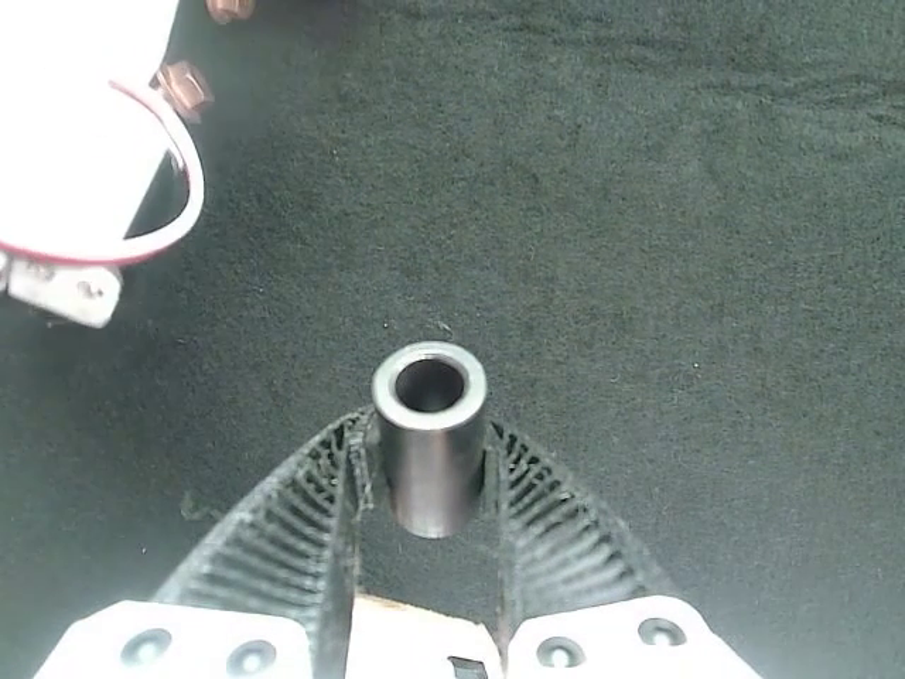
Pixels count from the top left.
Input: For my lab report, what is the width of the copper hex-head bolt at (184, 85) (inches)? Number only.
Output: 0.8
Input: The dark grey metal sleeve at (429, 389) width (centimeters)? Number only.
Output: 1.9
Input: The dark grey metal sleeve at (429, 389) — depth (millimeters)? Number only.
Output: 120
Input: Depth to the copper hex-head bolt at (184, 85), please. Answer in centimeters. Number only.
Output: 21.0
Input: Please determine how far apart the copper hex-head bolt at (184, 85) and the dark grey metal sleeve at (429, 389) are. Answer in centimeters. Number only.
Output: 15.5
